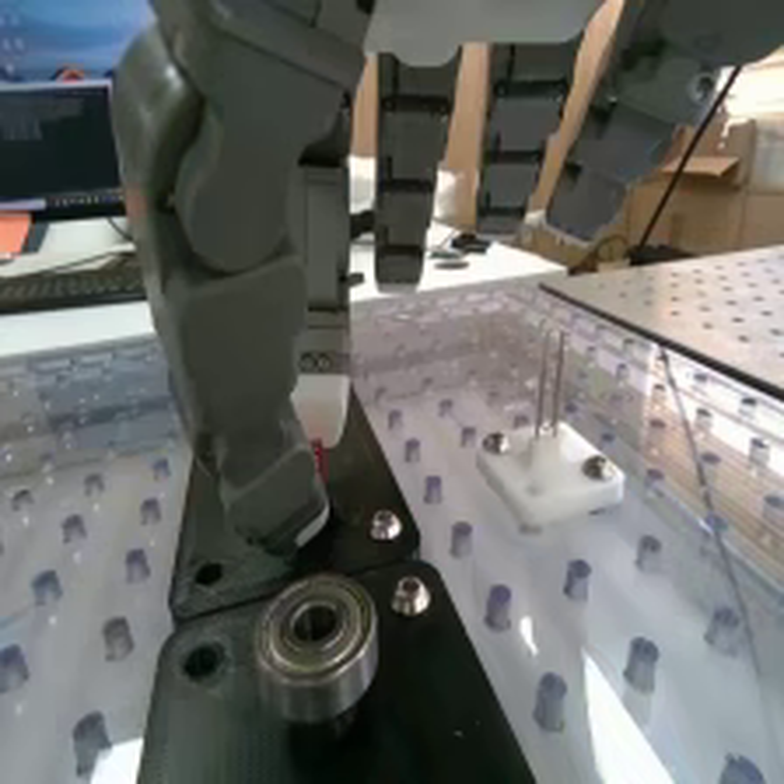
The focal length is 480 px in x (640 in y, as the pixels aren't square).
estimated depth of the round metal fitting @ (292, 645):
9 cm.
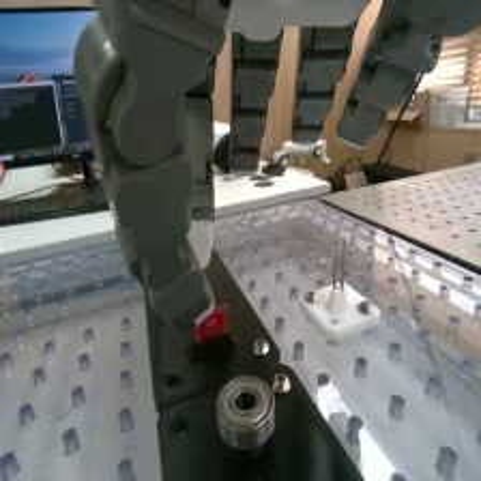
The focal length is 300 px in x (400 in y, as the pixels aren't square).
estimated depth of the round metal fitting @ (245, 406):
12 cm.
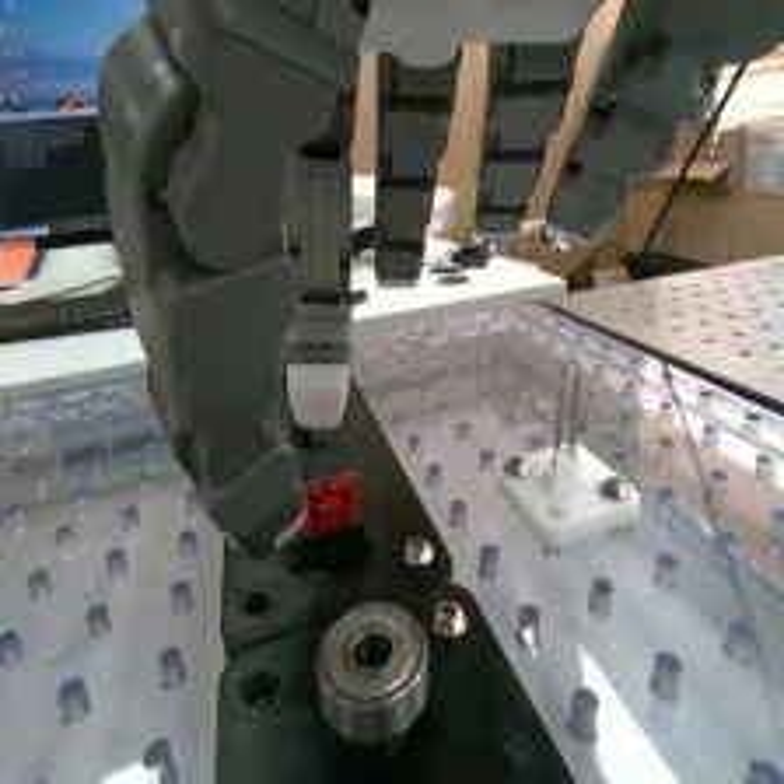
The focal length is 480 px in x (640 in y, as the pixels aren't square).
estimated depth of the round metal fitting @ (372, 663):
11 cm.
